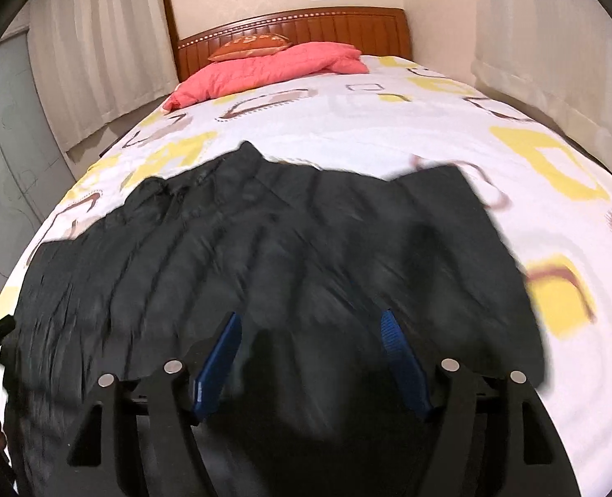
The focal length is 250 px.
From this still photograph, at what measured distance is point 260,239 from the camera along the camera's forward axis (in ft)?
0.71

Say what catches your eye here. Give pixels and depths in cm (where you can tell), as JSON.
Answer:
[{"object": "pink quilt", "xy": [267, 72], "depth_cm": 82.8}, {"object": "orange pillow", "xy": [251, 43], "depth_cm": 84.2}, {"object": "wooden headboard", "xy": [309, 25]}]

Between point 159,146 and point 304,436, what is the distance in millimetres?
672

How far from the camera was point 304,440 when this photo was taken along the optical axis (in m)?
0.10

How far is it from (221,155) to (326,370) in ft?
1.01

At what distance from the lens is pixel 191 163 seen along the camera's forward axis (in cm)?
39.5

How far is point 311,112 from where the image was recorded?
48.5cm

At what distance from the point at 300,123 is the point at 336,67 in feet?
1.96

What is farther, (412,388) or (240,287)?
(240,287)

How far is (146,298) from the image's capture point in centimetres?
18.7

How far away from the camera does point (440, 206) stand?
202 millimetres

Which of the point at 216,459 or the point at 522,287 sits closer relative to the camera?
the point at 216,459

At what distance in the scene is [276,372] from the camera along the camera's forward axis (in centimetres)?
12.9

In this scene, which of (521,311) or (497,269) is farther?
(497,269)

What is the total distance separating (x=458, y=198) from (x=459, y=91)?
2.296 ft

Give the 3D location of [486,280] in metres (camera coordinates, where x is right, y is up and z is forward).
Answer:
(0.129, -0.022, 0.148)

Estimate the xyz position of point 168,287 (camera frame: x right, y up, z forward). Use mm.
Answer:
(-118, -33, 194)

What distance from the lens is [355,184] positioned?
0.824 feet
